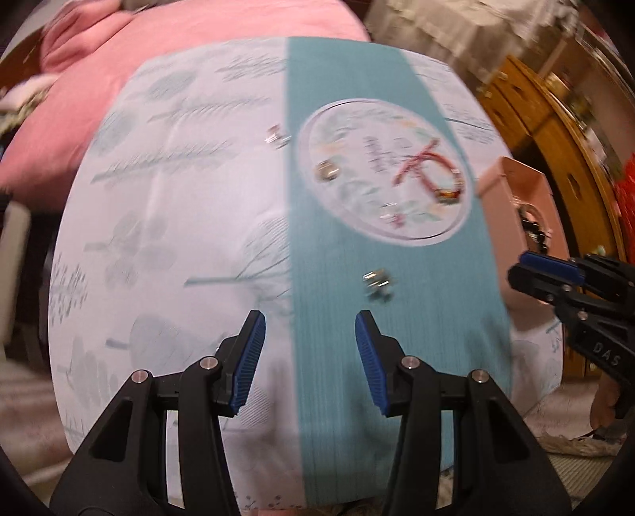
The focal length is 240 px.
Q1. Estimate the camera's range to point (519,226). I need it in centimeters. Number only.
A1. 17.8

Q2. Which one is closer up, point (299,408) or point (229,257)?
A2. point (299,408)

Q3. Would point (341,289) be farther from the viewpoint than point (376,355)? (Y/N)
A3. Y

Q4. From the camera, how far is point (138,276)? I need it in centimeters. Number only.
A4. 17.7

Q5. Less than 10 centimetres from the camera: is that where point (439,269) is? (Y/N)
A5. N

Q6. How much is the distance from point (229,257) to point (341,289)? I need it in centimeters. Number only.
A6. 9.3

Q7. Find the real distance, not the image one, between point (299,408) and point (138,276). I need it in centimeters. Number only.
A7. 17.6

